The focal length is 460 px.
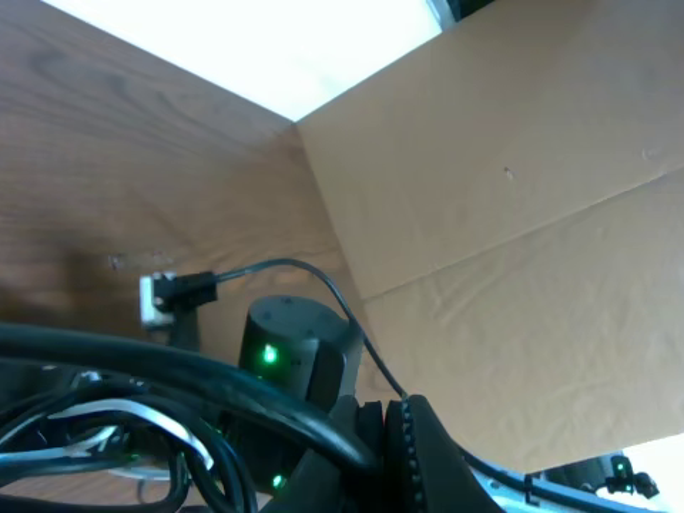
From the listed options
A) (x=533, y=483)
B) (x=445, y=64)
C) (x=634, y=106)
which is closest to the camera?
(x=533, y=483)

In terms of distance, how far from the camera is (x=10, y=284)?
387 millimetres

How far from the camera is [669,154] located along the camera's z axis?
694mm

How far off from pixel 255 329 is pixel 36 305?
0.247 metres

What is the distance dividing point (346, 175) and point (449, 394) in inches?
18.87

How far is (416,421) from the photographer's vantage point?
0.258 feet

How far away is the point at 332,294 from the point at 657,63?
66.8cm

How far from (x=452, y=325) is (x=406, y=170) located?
1.025ft

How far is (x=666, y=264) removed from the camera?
0.704 metres

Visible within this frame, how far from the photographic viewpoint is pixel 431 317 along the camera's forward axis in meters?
0.884

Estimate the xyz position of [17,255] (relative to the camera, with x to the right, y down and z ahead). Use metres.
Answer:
(-0.264, 0.000, 0.401)

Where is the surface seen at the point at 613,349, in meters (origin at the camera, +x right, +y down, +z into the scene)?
(0.462, 0.159, 0.744)

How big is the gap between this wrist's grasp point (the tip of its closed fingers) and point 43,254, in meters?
0.420

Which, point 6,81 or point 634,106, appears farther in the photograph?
point 634,106

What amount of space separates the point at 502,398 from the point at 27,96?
2.658 ft

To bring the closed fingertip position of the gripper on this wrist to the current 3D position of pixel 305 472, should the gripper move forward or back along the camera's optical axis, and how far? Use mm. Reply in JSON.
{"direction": "back", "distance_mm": 30}

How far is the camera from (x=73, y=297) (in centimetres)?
42.7

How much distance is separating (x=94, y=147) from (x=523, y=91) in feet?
2.193

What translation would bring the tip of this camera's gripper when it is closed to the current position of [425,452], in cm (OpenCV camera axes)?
(0.5, -0.4, -2.6)

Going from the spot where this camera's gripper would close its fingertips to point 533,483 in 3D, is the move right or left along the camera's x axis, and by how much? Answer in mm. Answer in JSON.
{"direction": "right", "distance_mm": 104}

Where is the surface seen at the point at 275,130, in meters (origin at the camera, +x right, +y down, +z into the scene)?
(-0.126, -0.244, 0.911)

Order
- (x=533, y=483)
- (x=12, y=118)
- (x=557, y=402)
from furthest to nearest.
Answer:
(x=557, y=402), (x=12, y=118), (x=533, y=483)

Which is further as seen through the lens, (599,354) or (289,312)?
(599,354)

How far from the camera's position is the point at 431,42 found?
2.837 feet

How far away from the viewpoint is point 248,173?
76.6 centimetres

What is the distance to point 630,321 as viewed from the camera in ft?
2.398
